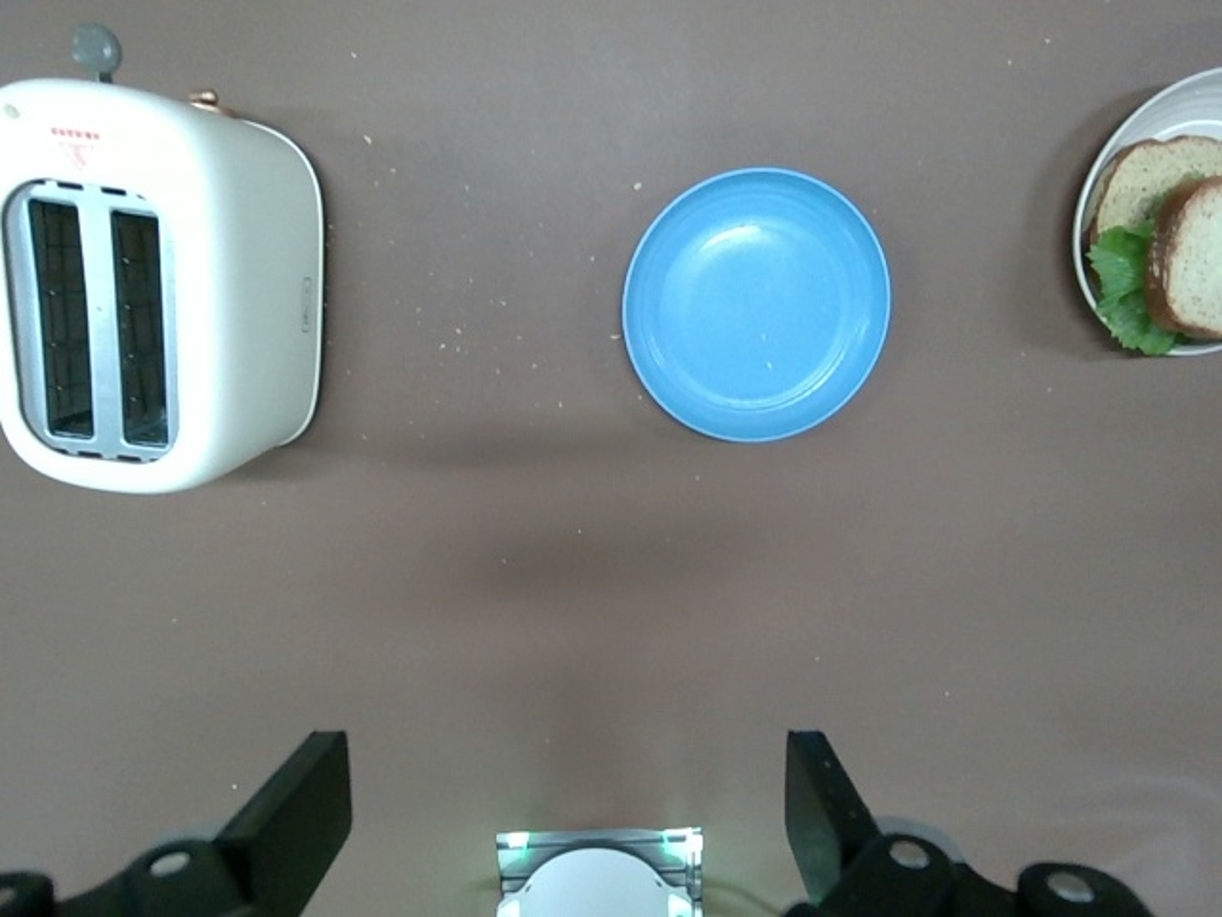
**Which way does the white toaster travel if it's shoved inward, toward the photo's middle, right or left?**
right

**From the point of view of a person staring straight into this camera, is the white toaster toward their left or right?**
right

